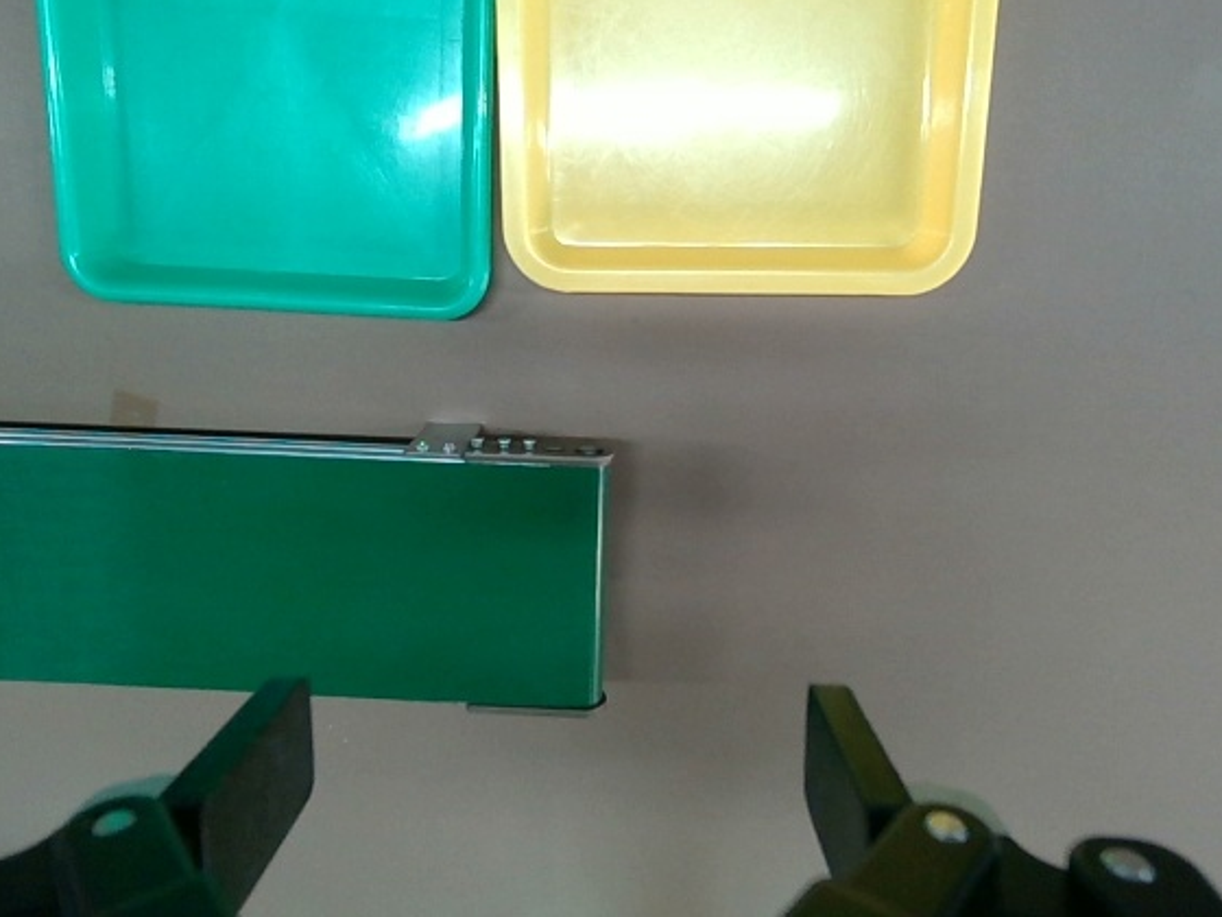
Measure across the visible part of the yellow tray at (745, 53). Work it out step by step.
Real size ≈ 26.3 cm
Edge pixels: (500, 81), (989, 81)
Size in pixels = 989 - 500 = 489 px
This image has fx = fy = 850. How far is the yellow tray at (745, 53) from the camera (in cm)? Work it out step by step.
Distance from the camera = focal length · real size / size in pixels = 850 · 26.3 / 489 = 45.7 cm
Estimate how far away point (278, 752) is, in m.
0.136
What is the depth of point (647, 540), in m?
0.541
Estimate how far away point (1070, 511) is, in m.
0.528
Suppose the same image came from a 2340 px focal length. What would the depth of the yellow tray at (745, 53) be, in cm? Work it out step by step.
Distance from the camera = focal length · real size / size in pixels = 2340 · 26.3 / 489 = 125.9 cm
